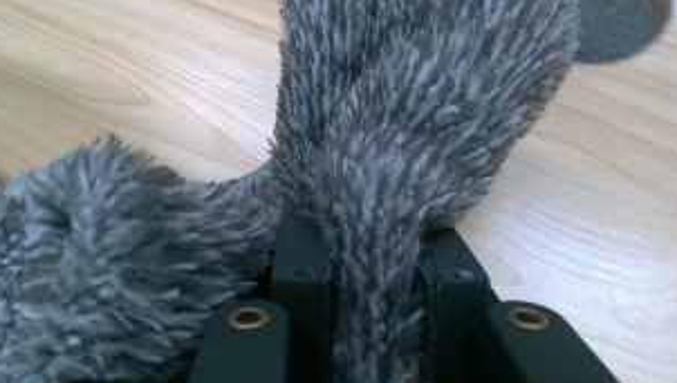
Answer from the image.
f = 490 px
the point at [579, 128] depth value: 6.8 inches.
depth to the point at [104, 312]: 3.0 inches.
camera range to the point at [303, 95]: 3.9 inches.
